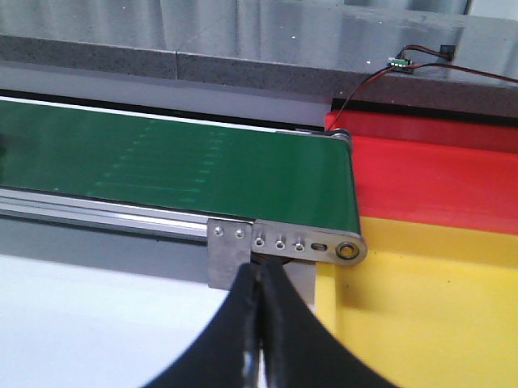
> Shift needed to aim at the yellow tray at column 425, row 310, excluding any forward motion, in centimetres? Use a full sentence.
The lateral and vertical move bringing the gripper in line with the yellow tray at column 425, row 310 is 12.6 cm to the right and 13.0 cm down.
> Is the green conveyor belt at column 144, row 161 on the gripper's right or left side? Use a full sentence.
Horizontally, the green conveyor belt at column 144, row 161 is offset from the gripper to the left.
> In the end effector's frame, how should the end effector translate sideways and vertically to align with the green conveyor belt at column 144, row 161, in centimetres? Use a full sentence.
The in-plane displacement from the gripper axis to the green conveyor belt at column 144, row 161 amounts to 10.2 cm to the left and 3.2 cm down.
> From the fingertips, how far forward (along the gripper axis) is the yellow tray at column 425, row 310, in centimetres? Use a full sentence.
The approach-axis offset between the TCP and the yellow tray at column 425, row 310 is 16.0 cm.
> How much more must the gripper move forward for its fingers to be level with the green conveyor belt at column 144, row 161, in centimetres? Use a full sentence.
Moving straight along its axis, the tool tip reaches the level of the green conveyor belt at column 144, row 161 after 23.4 cm.
